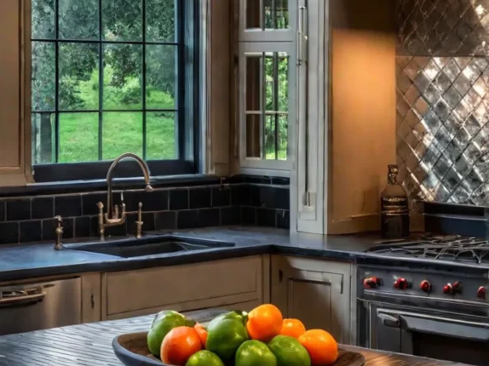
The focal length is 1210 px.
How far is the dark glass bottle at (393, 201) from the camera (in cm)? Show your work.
Opposite edges: (395, 164), (394, 239)
Real span ≈ 33.3 cm
Span in pixels = √((395 − 394)² + (239 − 164)²) = 75 px
Distance from the camera = focal length × real span ÷ span in pixels = 1210 × 33.3 ÷ 75 = 537.2 cm
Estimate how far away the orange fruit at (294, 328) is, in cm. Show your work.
Opposite edges: (280, 329), (305, 329)
Real span ≈ 5.7 cm
Span in pixels = 305 − 280 = 25 px
Distance from the camera = focal length × real span ÷ span in pixels = 1210 × 5.7 ÷ 25 = 275.9 cm
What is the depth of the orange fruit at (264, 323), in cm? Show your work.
Opposite edges: (266, 303), (266, 342)
Real span ≈ 8.6 cm
Span in pixels = 342 − 303 = 39 px
Distance from the camera = focal length × real span ÷ span in pixels = 1210 × 8.6 ÷ 39 = 266.8 cm
